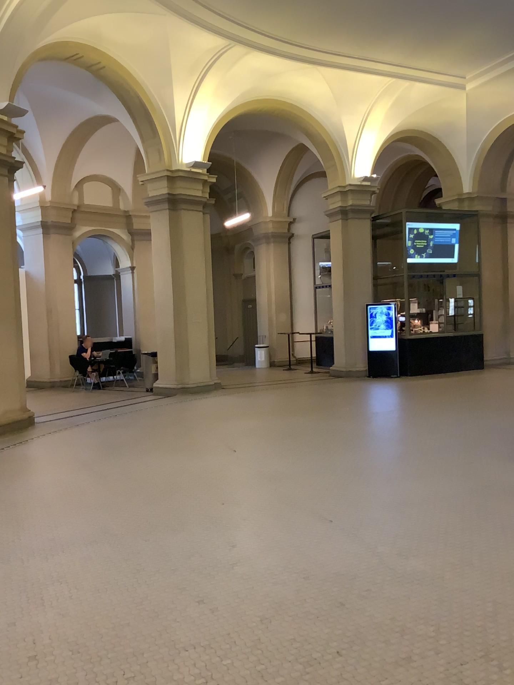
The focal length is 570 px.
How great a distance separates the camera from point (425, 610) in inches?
119

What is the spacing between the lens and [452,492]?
16.0ft

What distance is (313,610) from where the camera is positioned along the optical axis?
3.08 metres

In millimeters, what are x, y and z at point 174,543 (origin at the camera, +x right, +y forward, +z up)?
(-578, 4023, -1472)

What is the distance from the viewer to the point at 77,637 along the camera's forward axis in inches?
114

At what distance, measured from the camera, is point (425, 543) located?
3.88 m

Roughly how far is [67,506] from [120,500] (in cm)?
45

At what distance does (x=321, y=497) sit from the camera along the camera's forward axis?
4.90 meters

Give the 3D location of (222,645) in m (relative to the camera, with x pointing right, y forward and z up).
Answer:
(-0.17, 2.81, -1.53)

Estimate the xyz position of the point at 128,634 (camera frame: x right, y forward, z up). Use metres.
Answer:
(-0.65, 2.92, -1.53)

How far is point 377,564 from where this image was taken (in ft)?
11.8

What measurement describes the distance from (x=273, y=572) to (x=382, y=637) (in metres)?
0.89

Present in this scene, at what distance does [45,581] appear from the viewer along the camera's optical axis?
11.6ft

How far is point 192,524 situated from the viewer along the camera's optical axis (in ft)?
14.3
